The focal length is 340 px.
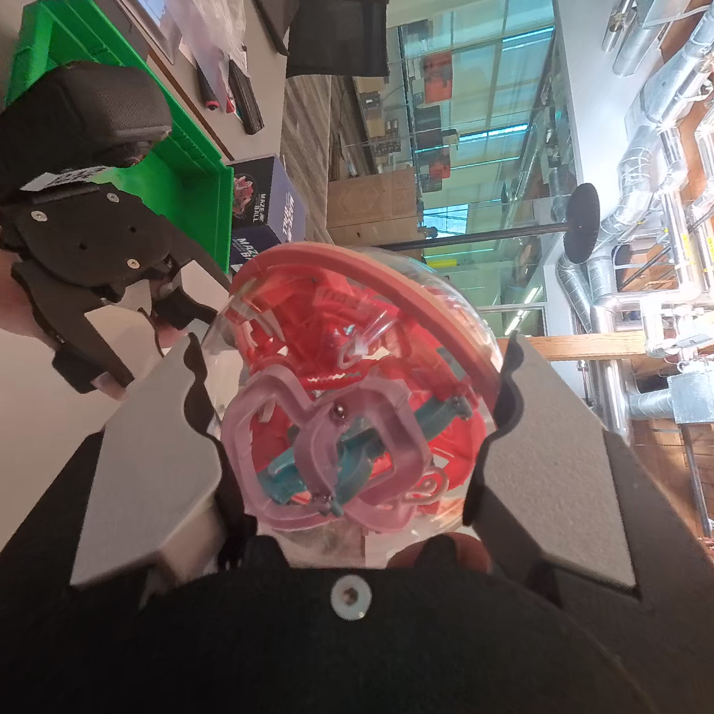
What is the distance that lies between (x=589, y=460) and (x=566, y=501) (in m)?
0.014

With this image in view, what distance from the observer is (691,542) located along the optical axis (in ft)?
0.200

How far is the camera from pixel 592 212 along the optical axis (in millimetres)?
1736

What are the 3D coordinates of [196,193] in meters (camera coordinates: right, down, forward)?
(-0.304, -0.307, 0.646)

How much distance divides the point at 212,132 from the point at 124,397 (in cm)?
79.1

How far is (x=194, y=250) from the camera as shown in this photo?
0.230 m

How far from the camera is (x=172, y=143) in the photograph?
57.6 cm

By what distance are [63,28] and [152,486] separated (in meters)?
0.613

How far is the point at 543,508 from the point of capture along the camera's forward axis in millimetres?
66

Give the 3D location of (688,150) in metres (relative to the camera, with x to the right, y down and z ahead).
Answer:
(2.645, -1.652, 2.793)

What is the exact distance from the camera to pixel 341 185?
12.265 ft

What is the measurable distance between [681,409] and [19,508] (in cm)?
302.9

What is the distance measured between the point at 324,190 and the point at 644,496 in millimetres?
4087

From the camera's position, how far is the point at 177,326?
0.787 ft

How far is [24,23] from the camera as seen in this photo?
0.381 meters

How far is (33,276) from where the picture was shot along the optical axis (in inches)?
6.39

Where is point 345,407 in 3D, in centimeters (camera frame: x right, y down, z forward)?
(-0.5, 1.8, 12.3)

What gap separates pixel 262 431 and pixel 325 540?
50 millimetres
